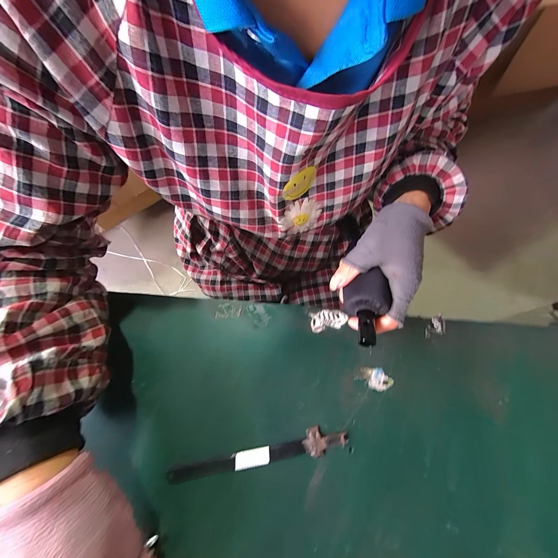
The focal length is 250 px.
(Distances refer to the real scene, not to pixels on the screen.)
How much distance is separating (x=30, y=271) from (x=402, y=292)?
33.3 centimetres

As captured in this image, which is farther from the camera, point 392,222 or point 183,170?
point 392,222

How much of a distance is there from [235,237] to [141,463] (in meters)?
0.29

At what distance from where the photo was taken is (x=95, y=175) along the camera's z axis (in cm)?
21.9

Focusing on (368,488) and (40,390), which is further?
(368,488)

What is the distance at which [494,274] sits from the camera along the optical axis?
113.4 centimetres

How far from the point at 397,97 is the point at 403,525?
372mm

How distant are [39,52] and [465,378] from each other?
16.89 inches

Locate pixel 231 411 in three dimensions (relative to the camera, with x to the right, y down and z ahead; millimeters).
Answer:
(-49, 136, 255)

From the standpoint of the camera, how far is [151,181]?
0.742 ft

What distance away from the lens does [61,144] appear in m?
0.19

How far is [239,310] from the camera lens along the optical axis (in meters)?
0.29

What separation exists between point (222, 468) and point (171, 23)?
34.8 centimetres

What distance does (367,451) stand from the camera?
0.25 m

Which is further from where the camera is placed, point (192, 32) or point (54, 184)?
point (54, 184)

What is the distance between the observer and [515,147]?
4.730 feet

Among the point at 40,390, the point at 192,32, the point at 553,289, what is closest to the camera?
the point at 192,32

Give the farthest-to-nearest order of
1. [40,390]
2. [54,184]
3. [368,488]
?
[368,488] > [54,184] > [40,390]

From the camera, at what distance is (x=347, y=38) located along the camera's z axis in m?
0.15

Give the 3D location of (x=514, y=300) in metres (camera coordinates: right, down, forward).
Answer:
(0.951, 0.087, 1.003)

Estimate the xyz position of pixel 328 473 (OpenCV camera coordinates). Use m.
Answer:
(0.047, 0.187, 0.240)

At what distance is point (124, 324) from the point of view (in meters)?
0.28

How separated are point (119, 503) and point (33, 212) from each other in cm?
23.6
